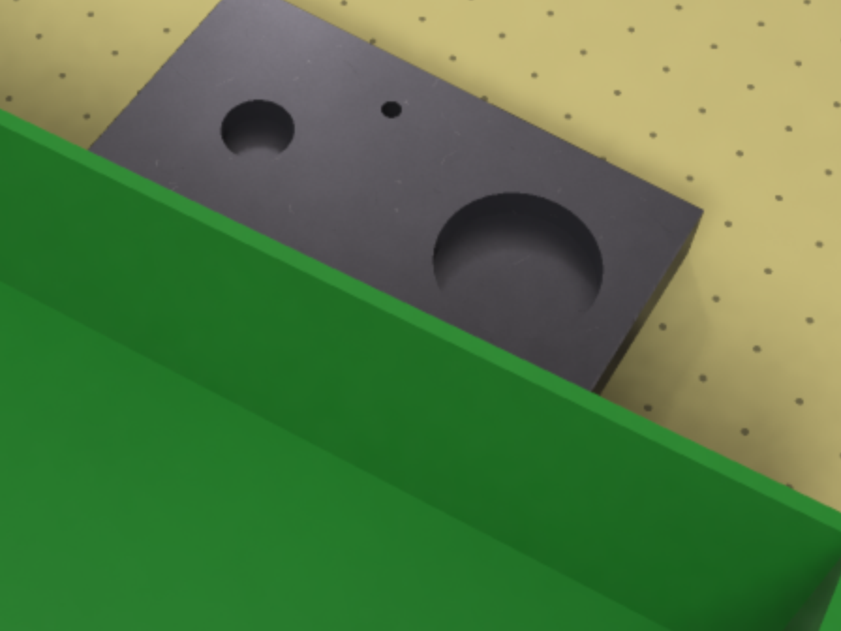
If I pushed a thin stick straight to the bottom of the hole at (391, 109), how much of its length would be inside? 6 mm
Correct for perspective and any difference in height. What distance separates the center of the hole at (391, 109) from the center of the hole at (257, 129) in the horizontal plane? 31 mm
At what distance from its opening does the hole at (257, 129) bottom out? 8 mm
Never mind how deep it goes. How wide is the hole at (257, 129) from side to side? 17 mm
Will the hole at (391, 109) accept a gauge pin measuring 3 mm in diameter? Yep
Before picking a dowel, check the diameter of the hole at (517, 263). 37 mm
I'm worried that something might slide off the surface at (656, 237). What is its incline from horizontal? 0°
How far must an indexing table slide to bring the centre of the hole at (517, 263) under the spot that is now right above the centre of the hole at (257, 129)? 68 mm
